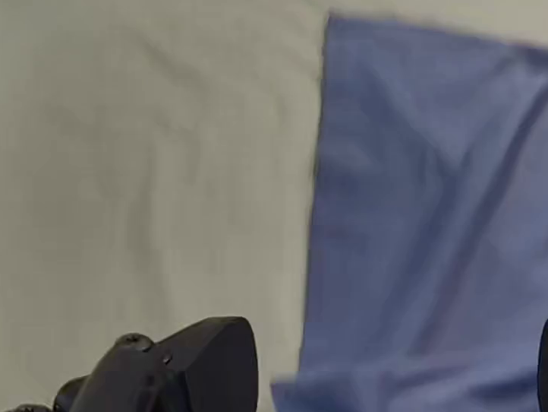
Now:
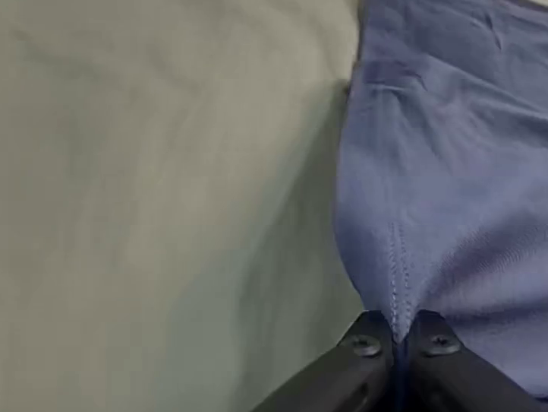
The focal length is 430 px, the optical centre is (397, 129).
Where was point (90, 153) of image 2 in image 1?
[106, 184]
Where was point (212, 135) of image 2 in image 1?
[195, 167]
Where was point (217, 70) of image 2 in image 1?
[195, 122]
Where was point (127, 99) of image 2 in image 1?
[130, 146]
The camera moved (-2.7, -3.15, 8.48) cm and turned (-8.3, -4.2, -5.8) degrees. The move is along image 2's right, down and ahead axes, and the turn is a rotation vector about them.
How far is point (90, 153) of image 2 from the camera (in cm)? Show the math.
Same point in image 1: (106, 184)
Lens distortion: too large to triangulate
Depth by eye ≈ 18.2 cm
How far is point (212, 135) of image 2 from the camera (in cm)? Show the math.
Same point in image 1: (195, 167)
Lens distortion: too large to triangulate
Depth by eye ≈ 20.6 cm
